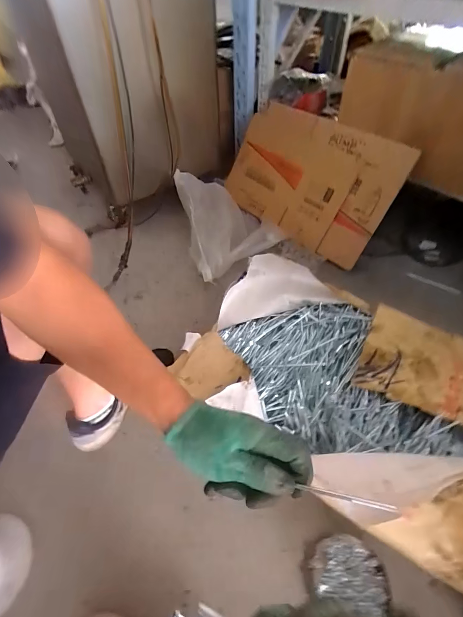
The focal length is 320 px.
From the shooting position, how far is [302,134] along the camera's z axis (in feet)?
4.11

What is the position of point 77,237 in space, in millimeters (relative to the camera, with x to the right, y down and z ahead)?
(-219, -101, 452)

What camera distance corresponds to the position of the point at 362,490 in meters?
0.52

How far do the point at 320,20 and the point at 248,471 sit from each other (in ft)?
5.32

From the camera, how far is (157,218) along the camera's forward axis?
1287 millimetres

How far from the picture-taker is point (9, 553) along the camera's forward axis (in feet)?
1.97

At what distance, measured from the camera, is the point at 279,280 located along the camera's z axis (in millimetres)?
803

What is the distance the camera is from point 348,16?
1296 millimetres

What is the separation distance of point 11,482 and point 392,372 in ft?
2.74

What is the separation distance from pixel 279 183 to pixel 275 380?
0.86 m

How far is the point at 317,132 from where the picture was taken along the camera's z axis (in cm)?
107.2

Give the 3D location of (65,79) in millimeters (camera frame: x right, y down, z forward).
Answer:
(-506, -697, 970)

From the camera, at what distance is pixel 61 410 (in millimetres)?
738

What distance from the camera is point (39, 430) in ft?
2.37

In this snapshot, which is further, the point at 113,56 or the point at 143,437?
the point at 113,56

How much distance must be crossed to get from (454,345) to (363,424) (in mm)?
294

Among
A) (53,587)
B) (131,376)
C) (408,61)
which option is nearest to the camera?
(131,376)

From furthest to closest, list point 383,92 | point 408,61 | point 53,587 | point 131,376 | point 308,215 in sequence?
point 308,215, point 383,92, point 408,61, point 53,587, point 131,376

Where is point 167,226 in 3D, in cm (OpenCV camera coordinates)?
(-25.9, -33.3, 129.8)

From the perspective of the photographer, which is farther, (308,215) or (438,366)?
(308,215)

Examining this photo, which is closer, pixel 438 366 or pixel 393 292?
pixel 438 366

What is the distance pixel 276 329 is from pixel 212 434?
1.587 feet

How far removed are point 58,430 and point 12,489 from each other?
13.6cm
